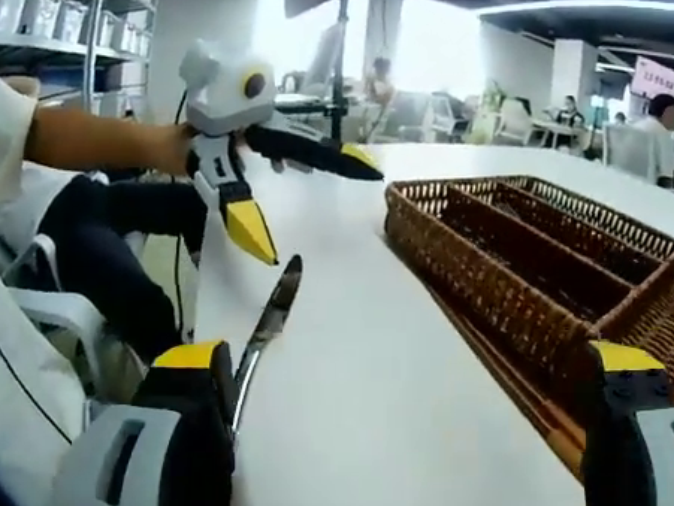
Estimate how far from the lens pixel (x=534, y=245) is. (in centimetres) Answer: 23.8 centimetres
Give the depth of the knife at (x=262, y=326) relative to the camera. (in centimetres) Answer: 21.3 centimetres
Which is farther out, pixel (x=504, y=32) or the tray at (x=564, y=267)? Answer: Pixel (x=504, y=32)
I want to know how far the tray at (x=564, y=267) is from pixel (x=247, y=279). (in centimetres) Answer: 26.3 centimetres
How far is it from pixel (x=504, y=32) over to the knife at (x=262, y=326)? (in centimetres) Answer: 562.4 centimetres
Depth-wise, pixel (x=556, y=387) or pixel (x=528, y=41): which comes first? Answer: Pixel (x=556, y=387)
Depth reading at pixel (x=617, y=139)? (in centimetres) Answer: 132.0 centimetres
